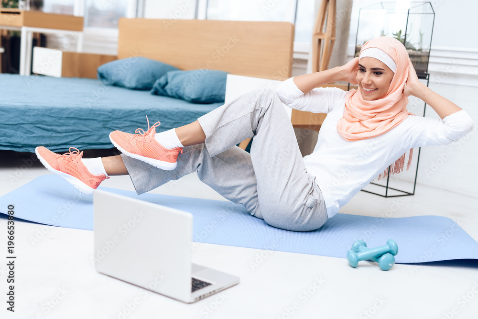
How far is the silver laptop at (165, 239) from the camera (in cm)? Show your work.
Opposite edges: (93, 241), (239, 280)
Actual size ≈ 37.6 cm
Size in pixels = √((239 − 93)² + (280 − 241)²) = 151 px
Focal length ≈ 460 px
Depth = focal length × actual size / size in pixels = 460 × 37.6 / 151 = 114.5 cm
